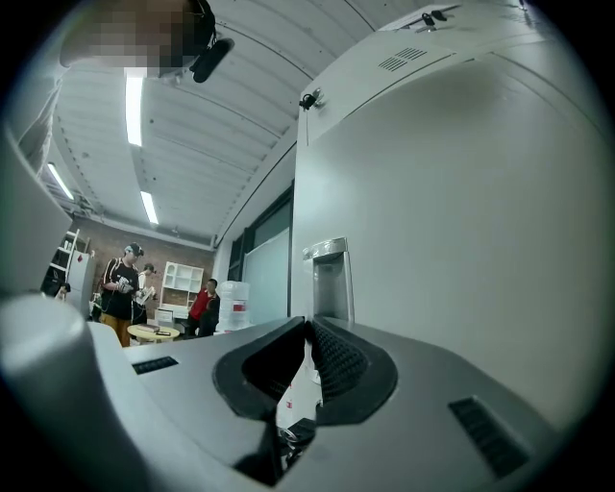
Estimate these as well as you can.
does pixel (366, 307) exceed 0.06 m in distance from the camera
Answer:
Yep
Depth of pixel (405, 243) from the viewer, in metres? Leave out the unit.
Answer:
0.094
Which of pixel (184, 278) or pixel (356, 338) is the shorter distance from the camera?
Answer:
pixel (356, 338)
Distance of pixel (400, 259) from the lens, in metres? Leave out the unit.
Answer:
0.094
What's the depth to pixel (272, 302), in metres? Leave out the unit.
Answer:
1.599
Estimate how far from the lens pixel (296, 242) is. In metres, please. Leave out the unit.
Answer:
0.168
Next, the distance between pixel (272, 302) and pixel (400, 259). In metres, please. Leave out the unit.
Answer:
1.711
